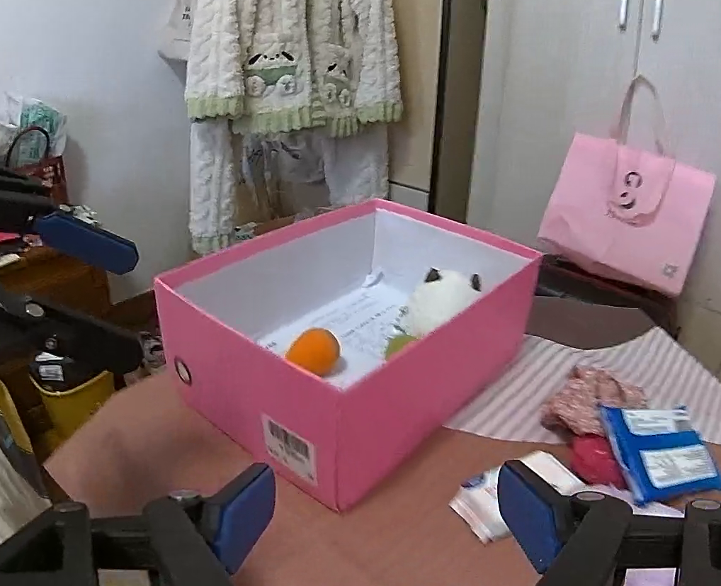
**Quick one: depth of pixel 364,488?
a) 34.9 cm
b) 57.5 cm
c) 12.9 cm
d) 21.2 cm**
a) 34.9 cm

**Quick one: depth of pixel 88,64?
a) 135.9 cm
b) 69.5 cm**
a) 135.9 cm

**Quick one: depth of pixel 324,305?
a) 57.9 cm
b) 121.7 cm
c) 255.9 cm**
a) 57.9 cm

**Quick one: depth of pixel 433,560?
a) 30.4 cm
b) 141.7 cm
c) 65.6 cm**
a) 30.4 cm

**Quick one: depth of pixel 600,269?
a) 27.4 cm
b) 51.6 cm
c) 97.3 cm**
c) 97.3 cm

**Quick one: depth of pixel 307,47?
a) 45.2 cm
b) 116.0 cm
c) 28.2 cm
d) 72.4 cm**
b) 116.0 cm

